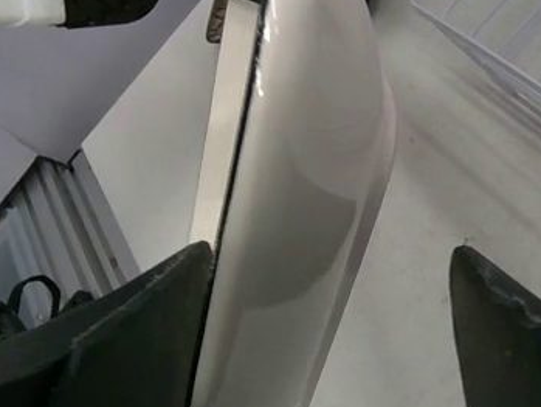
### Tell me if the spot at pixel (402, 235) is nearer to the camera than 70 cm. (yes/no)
Yes.

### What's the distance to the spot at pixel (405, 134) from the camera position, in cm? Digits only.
45.8

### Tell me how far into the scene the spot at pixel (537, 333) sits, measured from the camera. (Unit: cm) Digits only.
8.6

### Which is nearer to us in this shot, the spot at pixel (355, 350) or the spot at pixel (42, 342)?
spot at pixel (42, 342)

